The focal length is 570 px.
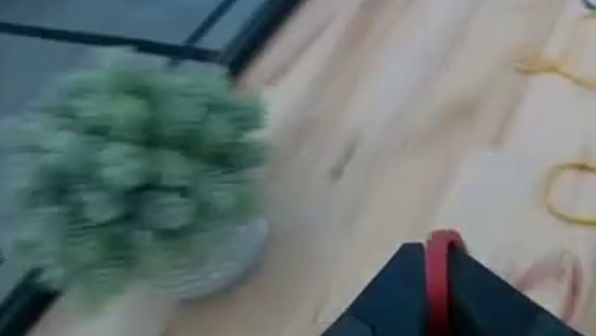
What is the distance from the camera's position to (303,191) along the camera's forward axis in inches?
15.60

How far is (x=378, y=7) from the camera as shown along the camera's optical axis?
0.51 m

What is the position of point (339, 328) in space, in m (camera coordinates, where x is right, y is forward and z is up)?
(0.005, 0.071, -0.020)

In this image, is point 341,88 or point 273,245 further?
point 341,88

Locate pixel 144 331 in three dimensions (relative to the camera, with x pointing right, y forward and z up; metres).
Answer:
(-0.094, 0.369, -0.102)

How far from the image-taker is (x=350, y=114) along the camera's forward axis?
431 mm

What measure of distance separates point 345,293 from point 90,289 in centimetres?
13.5

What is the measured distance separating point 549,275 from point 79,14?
9.802ft

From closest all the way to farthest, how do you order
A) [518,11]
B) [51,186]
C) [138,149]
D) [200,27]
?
[138,149]
[51,186]
[518,11]
[200,27]

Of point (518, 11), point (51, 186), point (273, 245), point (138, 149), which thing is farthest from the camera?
point (518, 11)

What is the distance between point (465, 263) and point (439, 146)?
0.969 ft

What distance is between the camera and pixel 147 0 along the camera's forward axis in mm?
2752

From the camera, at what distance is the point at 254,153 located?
31.4 cm

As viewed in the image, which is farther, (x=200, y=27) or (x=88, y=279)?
(x=200, y=27)

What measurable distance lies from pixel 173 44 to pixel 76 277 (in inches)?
86.81

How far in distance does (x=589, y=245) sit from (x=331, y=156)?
0.610 feet

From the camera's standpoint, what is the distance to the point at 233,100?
0.32m

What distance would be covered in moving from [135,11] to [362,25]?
2432 mm

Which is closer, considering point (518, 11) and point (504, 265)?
point (504, 265)

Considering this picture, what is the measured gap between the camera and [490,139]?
1.196 feet

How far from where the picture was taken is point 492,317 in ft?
0.23

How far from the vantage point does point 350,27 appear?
19.95 inches

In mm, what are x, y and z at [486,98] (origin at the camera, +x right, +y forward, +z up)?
(134, 390, 49)
